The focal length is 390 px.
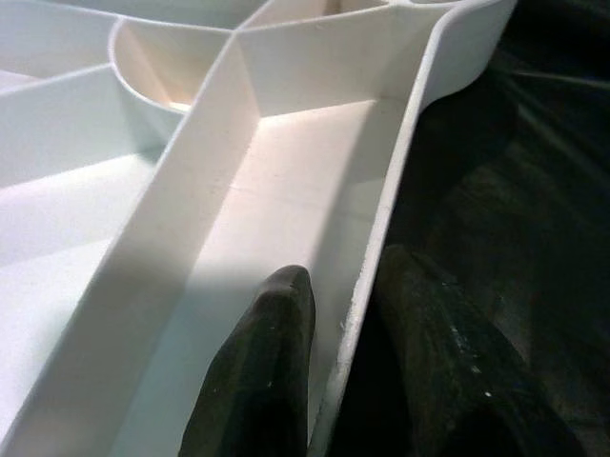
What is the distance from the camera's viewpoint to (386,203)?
87 mm

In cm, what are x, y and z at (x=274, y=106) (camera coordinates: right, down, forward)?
(-1.6, -5.4, 16.8)

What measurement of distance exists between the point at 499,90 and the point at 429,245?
83 mm

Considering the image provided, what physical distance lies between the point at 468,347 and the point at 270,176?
0.11m

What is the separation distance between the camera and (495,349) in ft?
0.20

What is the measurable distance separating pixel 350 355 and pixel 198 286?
71mm

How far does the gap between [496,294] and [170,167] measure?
0.11 meters

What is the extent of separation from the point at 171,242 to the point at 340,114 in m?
0.09

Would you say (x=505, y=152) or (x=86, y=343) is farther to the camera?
(x=505, y=152)

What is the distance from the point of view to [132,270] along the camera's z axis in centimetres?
10.8

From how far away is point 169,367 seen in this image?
0.370ft

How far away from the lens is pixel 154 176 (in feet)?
0.38

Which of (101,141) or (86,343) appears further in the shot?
(101,141)

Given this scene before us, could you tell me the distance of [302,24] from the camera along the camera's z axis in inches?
5.57

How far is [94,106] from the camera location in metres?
0.15

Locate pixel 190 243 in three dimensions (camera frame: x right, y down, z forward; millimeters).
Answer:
(-42, 5, 132)

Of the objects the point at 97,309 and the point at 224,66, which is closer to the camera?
the point at 97,309

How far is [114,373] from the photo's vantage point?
0.10 m

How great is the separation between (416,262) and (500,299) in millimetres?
45

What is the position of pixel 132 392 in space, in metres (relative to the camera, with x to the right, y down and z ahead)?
(-0.052, 0.047, 0.109)

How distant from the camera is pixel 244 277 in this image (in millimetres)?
127
